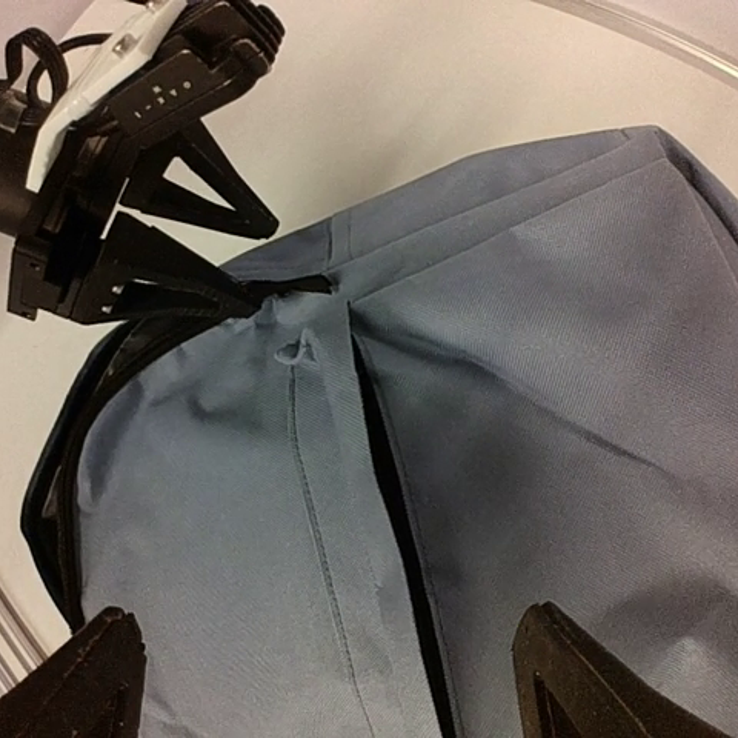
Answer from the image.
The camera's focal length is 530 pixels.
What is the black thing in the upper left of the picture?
A robot gripper
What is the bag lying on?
The bag is lying on a pale, flat surface.
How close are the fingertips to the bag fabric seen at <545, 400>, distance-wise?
Distance is 0.121 m.
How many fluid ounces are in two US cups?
16 fluid ounces
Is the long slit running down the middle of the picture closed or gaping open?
It is gaping open, with a dark gap showing.
